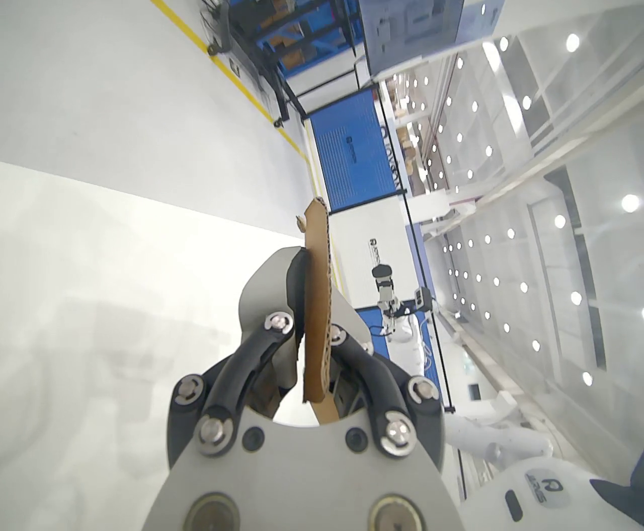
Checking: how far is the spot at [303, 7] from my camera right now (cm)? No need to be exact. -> 168 cm
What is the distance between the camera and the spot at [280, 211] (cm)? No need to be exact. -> 216 cm
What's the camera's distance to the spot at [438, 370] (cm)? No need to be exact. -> 303 cm
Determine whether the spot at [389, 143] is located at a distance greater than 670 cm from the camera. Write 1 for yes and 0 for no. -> 0
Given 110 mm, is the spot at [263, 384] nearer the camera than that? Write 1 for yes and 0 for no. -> 1
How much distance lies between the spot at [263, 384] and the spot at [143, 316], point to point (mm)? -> 202 mm
